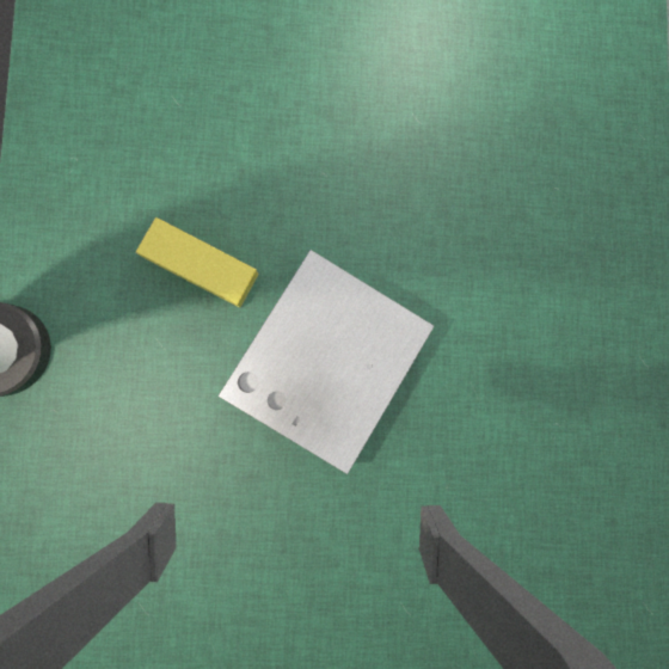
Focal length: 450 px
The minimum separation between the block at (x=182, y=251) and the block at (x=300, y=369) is 34 millimetres.
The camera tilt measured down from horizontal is 84 deg.
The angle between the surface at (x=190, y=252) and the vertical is 90 deg.
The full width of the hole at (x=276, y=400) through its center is 17 millimetres.
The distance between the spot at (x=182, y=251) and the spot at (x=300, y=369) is 162 millimetres.
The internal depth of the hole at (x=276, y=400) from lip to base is 11 millimetres.
